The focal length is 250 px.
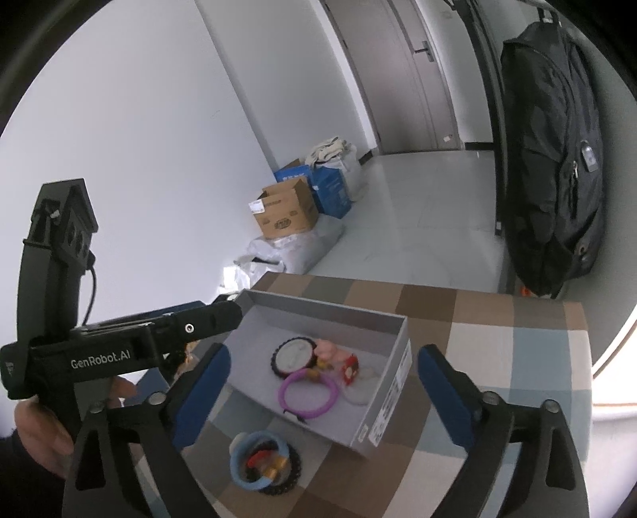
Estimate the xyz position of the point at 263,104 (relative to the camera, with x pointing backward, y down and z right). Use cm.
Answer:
(-113.9, -100.3, -36.0)

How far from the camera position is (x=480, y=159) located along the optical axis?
4.997ft

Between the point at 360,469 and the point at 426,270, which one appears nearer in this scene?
the point at 360,469

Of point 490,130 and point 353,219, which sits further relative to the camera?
point 490,130

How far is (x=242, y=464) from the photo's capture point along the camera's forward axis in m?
0.160

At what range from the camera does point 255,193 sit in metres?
1.191

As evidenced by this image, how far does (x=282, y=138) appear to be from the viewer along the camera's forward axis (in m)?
1.313

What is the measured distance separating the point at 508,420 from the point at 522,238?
0.392 meters

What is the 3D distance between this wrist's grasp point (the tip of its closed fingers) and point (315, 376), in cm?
9.2

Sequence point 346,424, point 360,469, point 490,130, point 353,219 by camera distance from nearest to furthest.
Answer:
point 360,469, point 346,424, point 353,219, point 490,130

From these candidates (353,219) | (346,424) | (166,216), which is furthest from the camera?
(353,219)

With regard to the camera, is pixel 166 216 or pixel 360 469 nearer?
pixel 360 469

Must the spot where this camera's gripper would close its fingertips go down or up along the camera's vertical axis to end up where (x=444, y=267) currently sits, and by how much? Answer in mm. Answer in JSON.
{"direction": "up", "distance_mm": 71}

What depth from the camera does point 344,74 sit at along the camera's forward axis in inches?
68.09

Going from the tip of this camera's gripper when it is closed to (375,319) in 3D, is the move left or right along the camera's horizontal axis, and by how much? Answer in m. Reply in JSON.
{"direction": "right", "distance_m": 0.037}

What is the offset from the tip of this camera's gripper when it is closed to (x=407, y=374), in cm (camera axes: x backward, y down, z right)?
(-5.9, 4.5, 6.8)

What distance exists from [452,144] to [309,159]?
1448 millimetres

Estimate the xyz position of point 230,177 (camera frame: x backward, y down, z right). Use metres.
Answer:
(-1.056, -0.479, -0.457)

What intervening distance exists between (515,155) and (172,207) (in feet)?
3.644

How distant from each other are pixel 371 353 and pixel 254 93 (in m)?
1.471

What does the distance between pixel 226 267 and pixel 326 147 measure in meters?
0.858

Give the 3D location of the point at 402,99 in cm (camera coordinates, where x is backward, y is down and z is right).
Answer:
(-173.1, -162.3, 70.7)

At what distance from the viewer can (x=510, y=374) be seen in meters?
0.147

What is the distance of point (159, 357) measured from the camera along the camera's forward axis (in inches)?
3.30

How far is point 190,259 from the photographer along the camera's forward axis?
95.5cm

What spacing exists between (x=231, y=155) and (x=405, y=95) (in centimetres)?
171.1

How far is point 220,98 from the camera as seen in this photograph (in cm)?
89.7
